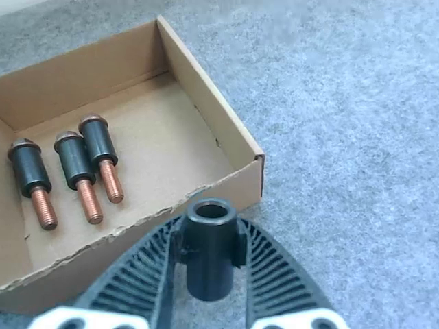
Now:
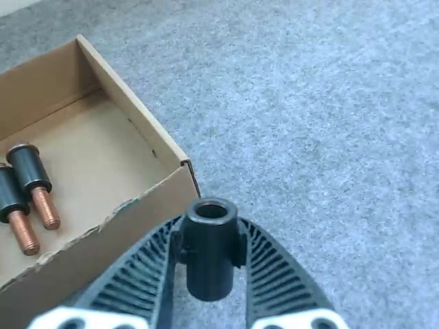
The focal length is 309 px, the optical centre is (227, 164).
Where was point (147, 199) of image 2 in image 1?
[218, 188]
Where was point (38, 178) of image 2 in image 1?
[107, 152]
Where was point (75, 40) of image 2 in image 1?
[155, 20]
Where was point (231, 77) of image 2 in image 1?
[300, 75]
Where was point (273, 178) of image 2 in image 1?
[337, 185]
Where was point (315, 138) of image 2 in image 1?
[385, 149]
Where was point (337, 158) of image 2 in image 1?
[408, 174]
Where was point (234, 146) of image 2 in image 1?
[298, 146]
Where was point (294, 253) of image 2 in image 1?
[353, 265]
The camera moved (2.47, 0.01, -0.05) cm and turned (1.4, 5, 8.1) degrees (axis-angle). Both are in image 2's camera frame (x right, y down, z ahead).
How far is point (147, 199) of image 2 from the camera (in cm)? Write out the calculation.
In image 1: (218, 188)
Lens distortion: small
Corrected for the turn = (218, 188) rotated by (-1.4, -5, -8.1) degrees = (195, 199)
Disparity in x = 195 - 147 = 48 px
Pixels from centre = 195 - 227 = -32 px
Depth = (focal length × move right - pixels from centre × move ahead) / disparity = (309 × 2.47 - (-32) × (-0.05)) / 48 = (763.23 - 1.6) / 48 = 761.63 / 48 = 15.9 cm
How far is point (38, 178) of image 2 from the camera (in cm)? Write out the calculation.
In image 1: (107, 152)
Lens distortion: small
Corrected for the turn = (107, 152) rotated by (-1.4, -5, -8.1) degrees = (75, 179)
Disparity in x = 75 - 38 = 37 px
Pixels from centre = 75 - 227 = -152 px
Depth = (focal length × move right - pixels from centre × move ahead) / disparity = (309 × 2.47 - (-152) × (-0.05)) / 37 = (763.23 - 7.6) / 37 = 755.63 / 37 = 20.4 cm
